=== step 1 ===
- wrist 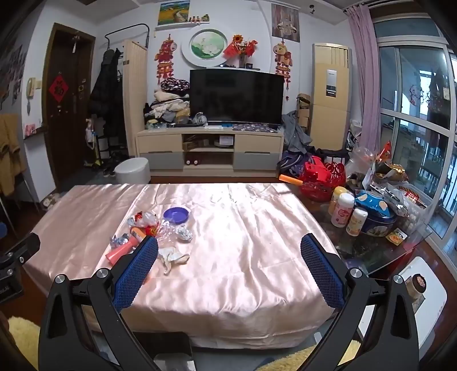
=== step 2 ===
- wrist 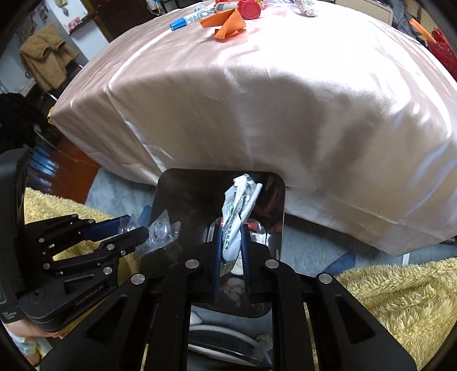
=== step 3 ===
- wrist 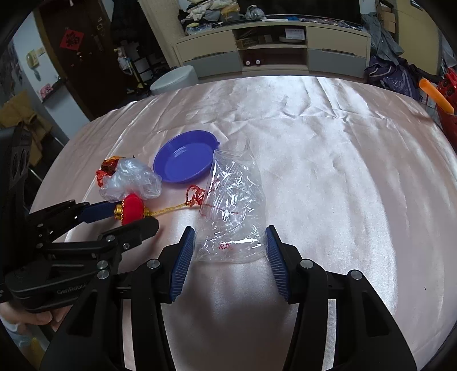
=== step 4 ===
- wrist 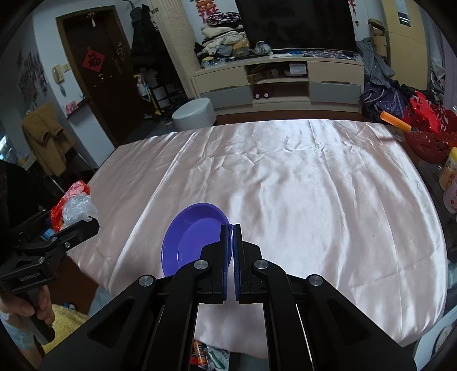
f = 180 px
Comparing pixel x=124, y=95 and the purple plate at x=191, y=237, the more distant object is pixel x=124, y=95.
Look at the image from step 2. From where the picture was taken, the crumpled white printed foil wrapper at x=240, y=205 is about 155mm away.
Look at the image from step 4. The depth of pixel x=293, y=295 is 63mm.
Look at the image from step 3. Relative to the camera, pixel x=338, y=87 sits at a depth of 224mm.
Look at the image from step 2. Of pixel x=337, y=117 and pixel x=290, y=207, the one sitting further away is pixel x=290, y=207.
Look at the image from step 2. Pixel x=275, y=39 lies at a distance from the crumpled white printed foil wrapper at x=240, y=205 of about 157mm.
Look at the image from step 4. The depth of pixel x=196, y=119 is 1201mm.
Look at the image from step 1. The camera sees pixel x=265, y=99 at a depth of 1821mm.
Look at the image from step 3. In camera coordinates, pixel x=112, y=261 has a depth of 76mm.
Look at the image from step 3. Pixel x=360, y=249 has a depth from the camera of 99mm.
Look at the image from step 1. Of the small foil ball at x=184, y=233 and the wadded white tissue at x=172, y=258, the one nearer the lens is the wadded white tissue.
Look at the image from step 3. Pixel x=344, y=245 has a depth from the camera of 105mm.
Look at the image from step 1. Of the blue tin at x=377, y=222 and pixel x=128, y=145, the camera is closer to the blue tin at x=377, y=222.
